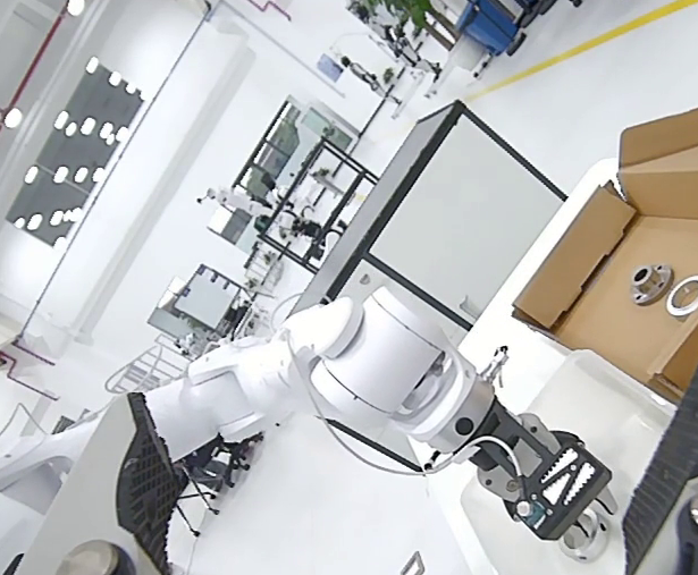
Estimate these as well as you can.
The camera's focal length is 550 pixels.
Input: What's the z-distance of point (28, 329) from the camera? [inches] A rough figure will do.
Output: That's 249 in.
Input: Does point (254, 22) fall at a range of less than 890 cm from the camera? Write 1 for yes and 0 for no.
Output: 1
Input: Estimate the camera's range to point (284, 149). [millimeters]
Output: The depth is 5791 mm.
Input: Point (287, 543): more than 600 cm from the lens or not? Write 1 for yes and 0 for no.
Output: 0
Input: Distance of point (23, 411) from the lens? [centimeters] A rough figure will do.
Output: Looks like 603 cm.
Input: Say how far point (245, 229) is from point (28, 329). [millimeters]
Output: That's roughly 2611 mm.
